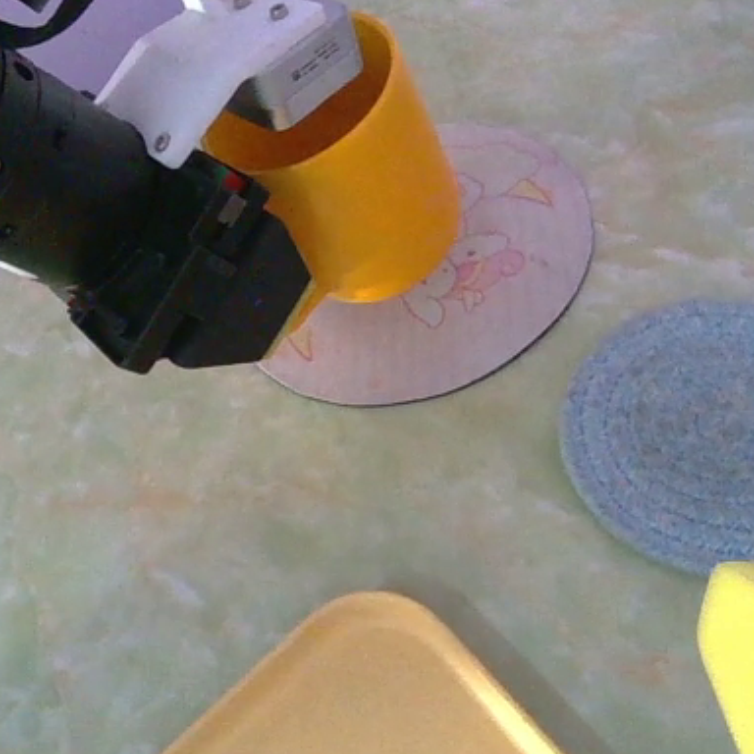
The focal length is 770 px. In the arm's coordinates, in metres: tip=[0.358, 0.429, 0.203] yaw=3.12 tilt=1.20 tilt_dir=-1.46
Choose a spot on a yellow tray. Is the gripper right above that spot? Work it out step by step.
Yellow tray: at (372, 692)
Going straight down, the gripper lands: below the picture
Offset right in the picture ~ -0.045 m
Offset up in the picture ~ 0.043 m
Picture right, in the arm's axes = (cos(yaw), sin(yaw)) = (cos(3.12), sin(3.12)) = (-1.000, 0.022)
Picture up, in the arm's axes = (-sin(yaw), cos(yaw)) = (-0.022, -1.000)
Move = offset right * picture right + offset up * picture up = -0.045 * (-1.000, 0.022) + 0.043 * (-0.022, -1.000) = (0.044, -0.044) m
Goal = tip + move = (0.358, 0.429) + (0.044, -0.044) = (0.402, 0.385) m
Distance to move = sqrt(0.044**2 + (-0.044)**2) = 0.062 m
Lined up (within 0.02 m)? 0.062 >= 0.02, so no
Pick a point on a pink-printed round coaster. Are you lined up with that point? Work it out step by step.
Pink-printed round coaster: at (511, 273)
Going straight down, the gripper lands: below the picture
Offset right in the picture ~ 0.035 m
Offset up in the picture ~ 0.208 m
Picture right, in the arm's axes = (cos(yaw), sin(yaw)) = (cos(3.12), sin(3.12)) = (-1.000, 0.022)
Picture up, in the arm's axes = (-sin(yaw), cos(yaw)) = (-0.022, -1.000)
Move = offset right * picture right + offset up * picture up = 0.035 * (-1.000, 0.022) + 0.208 * (-0.022, -1.000) = (-0.040, -0.207) m
Goal = tip + move = (0.358, 0.429) + (-0.040, -0.207) = (0.318, 0.222) m
Distance to move = sqrt((-0.040)**2 + (-0.207)**2) = 0.211 m
Lined up (within 0.02 m)? 0.211 >= 0.02, so no
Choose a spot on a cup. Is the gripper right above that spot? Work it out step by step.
Cup: at (360, 179)
Going straight down, the gripper lands: below the picture
Offset right in the picture ~ -0.007 m
Offset up in the picture ~ 0.179 m
Picture right, in the arm's axes = (cos(yaw), sin(yaw)) = (cos(3.12), sin(3.12)) = (-1.000, 0.022)
Picture up, in the arm's axes = (-sin(yaw), cos(yaw)) = (-0.022, -1.000)
Move = offset right * picture right + offset up * picture up = -0.007 * (-1.000, 0.022) + 0.179 * (-0.022, -1.000) = (0.003, -0.179) m
Goal = tip + move = (0.358, 0.429) + (0.003, -0.179) = (0.361, 0.250) m
Distance to move = sqrt(0.003**2 + (-0.179)**2) = 0.179 m
Lined up (within 0.02 m)? 0.179 >= 0.02, so no
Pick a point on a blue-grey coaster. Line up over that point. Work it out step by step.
Blue-grey coaster: at (729, 430)
Going straight down, the gripper lands: below the picture
Offset right in the picture ~ 0.092 m
Offset up in the picture ~ 0.110 m
Picture right, in the arm's axes = (cos(yaw), sin(yaw)) = (cos(3.12), sin(3.12)) = (-1.000, 0.022)
Picture up, in the arm's axes = (-sin(yaw), cos(yaw)) = (-0.022, -1.000)
Move = offset right * picture right + offset up * picture up = 0.092 * (-1.000, 0.022) + 0.110 * (-0.022, -1.000) = (-0.094, -0.108) m
Goal = tip + move = (0.358, 0.429) + (-0.094, -0.108) = (0.264, 0.321) m
Distance to move = sqrt((-0.094)**2 + (-0.108)**2) = 0.143 m
Already lined up (within 0.02 m)? 0.143 >= 0.02, so no
